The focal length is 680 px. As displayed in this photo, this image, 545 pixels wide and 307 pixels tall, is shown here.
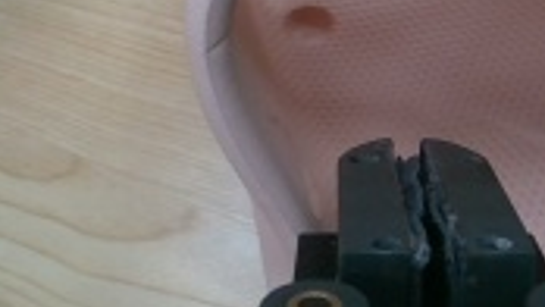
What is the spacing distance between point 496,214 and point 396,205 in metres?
0.013

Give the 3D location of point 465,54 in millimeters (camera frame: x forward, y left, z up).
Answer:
(154, -45, 23)

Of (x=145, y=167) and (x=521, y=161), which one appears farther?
(x=145, y=167)

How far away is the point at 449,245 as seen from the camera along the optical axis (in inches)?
3.08

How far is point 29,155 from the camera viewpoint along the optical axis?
17.4 centimetres

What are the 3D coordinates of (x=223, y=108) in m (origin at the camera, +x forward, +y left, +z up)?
(0.096, 0.006, 0.006)

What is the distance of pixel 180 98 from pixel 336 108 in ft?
0.128

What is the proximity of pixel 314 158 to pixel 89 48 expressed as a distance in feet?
0.245

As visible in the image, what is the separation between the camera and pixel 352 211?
87 mm

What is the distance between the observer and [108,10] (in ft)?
0.615

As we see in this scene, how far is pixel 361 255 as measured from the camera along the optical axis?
0.077 m

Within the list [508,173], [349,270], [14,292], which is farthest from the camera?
[14,292]

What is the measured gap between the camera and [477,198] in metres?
0.086

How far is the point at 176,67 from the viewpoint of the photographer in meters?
0.174

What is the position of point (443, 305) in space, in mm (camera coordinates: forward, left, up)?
(78, -20, -18)

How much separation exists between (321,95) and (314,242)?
7.2 cm

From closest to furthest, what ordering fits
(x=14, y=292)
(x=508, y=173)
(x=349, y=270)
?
(x=349, y=270), (x=508, y=173), (x=14, y=292)

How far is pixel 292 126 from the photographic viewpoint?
148mm

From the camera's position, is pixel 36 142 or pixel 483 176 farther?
pixel 36 142

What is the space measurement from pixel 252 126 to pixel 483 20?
82mm

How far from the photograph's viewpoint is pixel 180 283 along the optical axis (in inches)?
5.87

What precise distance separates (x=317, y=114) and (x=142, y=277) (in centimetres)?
5.3

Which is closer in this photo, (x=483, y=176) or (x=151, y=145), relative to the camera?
(x=483, y=176)
